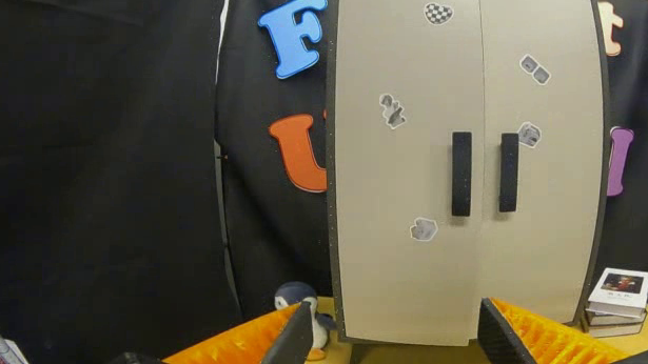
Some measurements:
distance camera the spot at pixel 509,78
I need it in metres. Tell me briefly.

I'd estimate 0.481 m.

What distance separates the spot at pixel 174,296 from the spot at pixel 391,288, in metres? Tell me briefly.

About 0.895 m.

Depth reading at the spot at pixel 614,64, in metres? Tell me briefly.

That's 0.849 m.

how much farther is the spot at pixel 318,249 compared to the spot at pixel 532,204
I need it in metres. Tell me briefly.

0.826 m behind.

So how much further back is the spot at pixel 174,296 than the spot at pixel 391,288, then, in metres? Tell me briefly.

That's about 0.512 m.

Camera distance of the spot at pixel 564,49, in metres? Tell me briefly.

I'd estimate 0.444 m.

